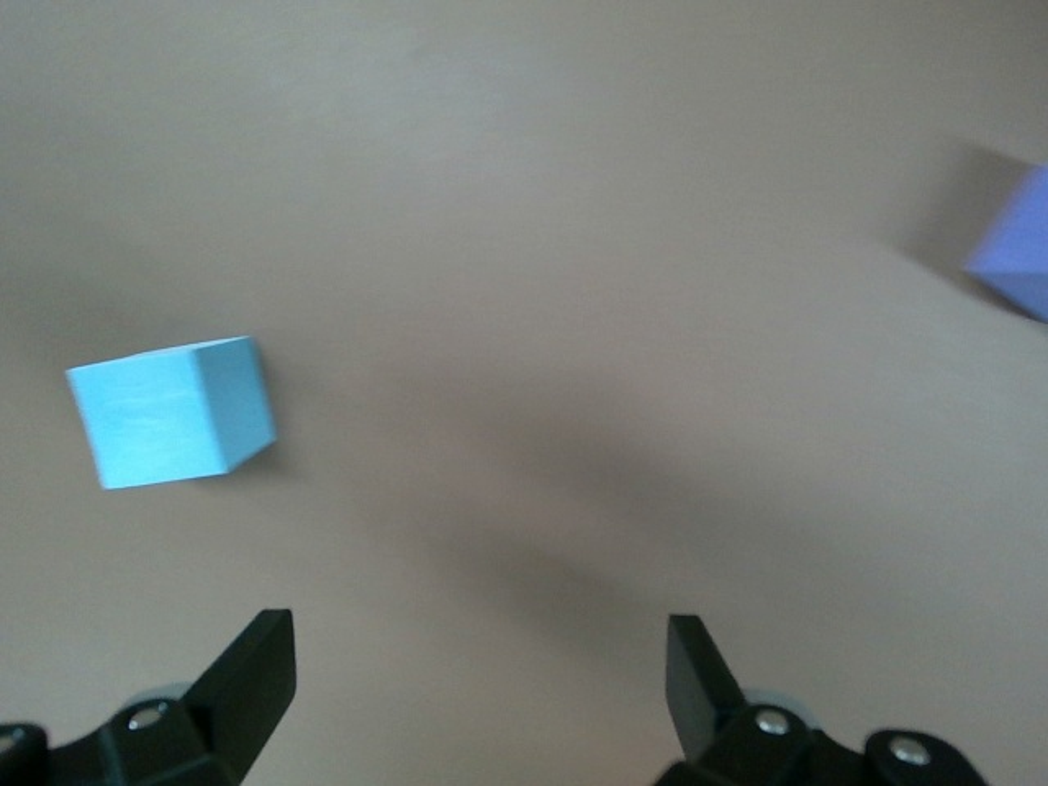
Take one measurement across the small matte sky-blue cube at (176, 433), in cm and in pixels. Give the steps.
True span ≈ 6.1 cm
Edge pixels: (160, 351), (186, 478)
Apparent span = sqrt((186 - 160)^2 + (478 - 351)^2) = 130 px
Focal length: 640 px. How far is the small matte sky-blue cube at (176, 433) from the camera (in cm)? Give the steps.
Depth = focal length * true span / apparent span = 640 * 6.1 / 130 = 30.0 cm
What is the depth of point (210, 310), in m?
0.343
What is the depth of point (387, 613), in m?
0.379
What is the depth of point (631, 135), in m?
0.323
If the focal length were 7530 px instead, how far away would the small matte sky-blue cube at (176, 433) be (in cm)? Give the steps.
Depth = focal length * true span / apparent span = 7530 * 6.1 / 130 = 353.3 cm
